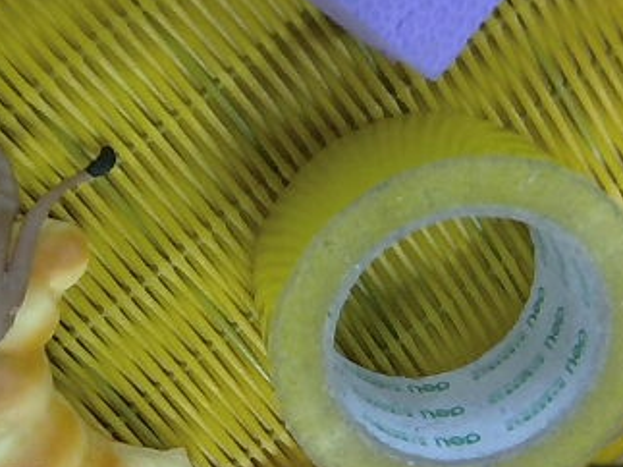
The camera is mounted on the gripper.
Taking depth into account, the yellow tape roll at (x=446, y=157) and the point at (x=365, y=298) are 7.9 centimeters apart.
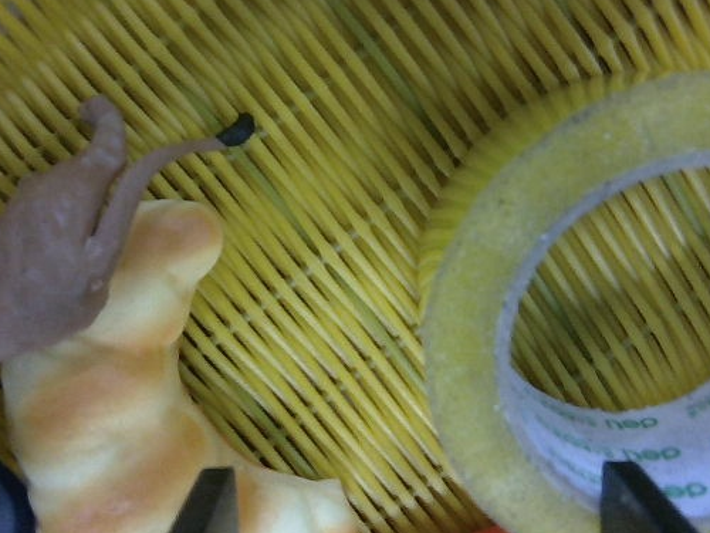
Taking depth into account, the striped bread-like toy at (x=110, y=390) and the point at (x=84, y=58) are 8.4 centimeters apart.
